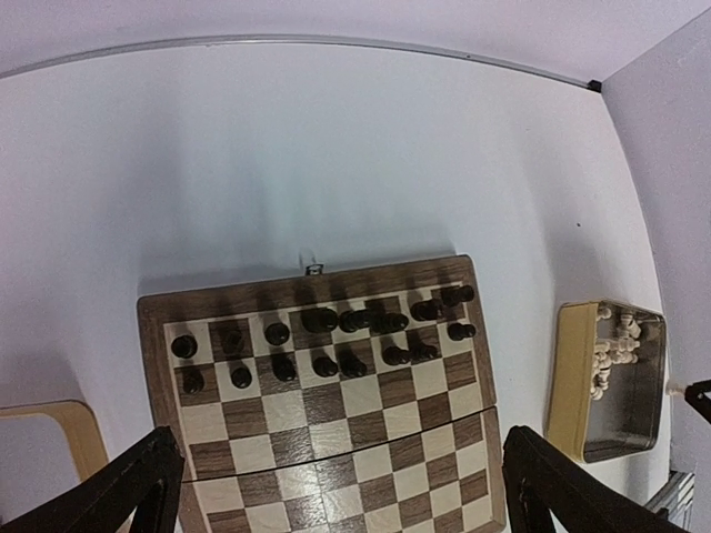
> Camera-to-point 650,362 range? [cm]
39.0
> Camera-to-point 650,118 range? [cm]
46.7
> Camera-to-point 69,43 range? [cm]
29.0
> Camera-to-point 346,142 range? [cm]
35.5
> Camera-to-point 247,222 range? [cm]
31.3
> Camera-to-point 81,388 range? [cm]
24.6
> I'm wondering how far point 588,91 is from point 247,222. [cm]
59.4
